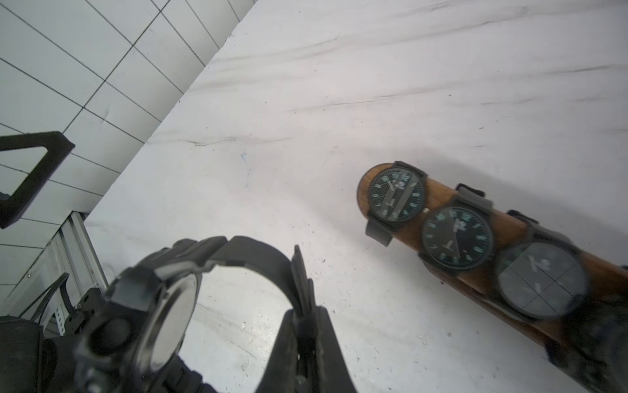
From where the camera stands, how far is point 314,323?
0.081 metres

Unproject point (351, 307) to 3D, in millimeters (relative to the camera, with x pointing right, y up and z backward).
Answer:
(50, -109, -231)

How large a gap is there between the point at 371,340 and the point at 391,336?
0.019 m

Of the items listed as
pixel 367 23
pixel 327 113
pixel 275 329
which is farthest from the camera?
pixel 367 23

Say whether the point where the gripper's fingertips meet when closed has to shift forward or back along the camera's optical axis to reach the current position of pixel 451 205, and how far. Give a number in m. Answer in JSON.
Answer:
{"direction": "forward", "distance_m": 0.052}

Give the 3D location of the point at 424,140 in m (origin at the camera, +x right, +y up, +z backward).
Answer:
(0.143, 0.061, -0.263)

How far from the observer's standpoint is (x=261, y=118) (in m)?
0.373

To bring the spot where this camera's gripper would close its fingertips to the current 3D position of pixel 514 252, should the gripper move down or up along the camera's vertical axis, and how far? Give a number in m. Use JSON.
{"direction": "up", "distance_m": 0.019}

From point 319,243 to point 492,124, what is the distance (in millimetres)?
230

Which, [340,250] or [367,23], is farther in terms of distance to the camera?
[367,23]

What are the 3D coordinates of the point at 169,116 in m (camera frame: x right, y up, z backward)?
(-0.289, 0.158, -0.471)

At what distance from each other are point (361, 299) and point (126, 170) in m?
0.514

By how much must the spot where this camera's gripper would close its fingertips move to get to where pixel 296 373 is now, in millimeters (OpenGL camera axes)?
(-3, -3, 23)

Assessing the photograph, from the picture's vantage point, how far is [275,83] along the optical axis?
1.279 ft

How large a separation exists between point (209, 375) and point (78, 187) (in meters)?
0.450

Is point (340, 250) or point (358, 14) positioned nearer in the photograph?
point (340, 250)

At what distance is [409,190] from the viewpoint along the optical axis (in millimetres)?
162

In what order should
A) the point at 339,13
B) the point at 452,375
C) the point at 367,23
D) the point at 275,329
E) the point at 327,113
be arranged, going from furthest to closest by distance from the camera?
the point at 339,13, the point at 367,23, the point at 327,113, the point at 275,329, the point at 452,375

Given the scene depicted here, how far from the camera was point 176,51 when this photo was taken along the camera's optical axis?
46.7cm

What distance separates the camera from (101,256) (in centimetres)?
39.1

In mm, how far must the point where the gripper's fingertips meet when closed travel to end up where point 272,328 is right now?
185

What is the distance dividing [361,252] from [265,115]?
10.19 inches

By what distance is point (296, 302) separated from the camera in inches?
3.29

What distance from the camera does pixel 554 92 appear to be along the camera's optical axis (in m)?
0.232

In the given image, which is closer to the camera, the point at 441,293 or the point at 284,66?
the point at 441,293

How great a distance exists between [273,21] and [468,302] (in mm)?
544

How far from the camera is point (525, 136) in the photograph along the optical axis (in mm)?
228
